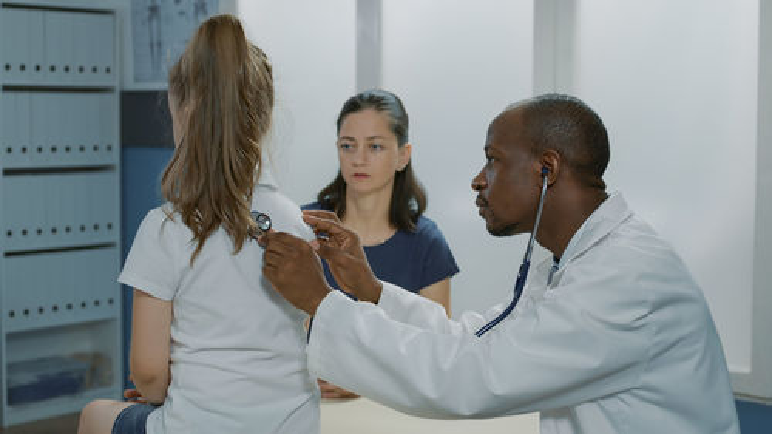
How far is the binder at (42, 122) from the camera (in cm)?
348.0
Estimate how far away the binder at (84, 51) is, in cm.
355.9
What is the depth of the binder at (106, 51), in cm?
363.5
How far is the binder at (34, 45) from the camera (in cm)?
343.4
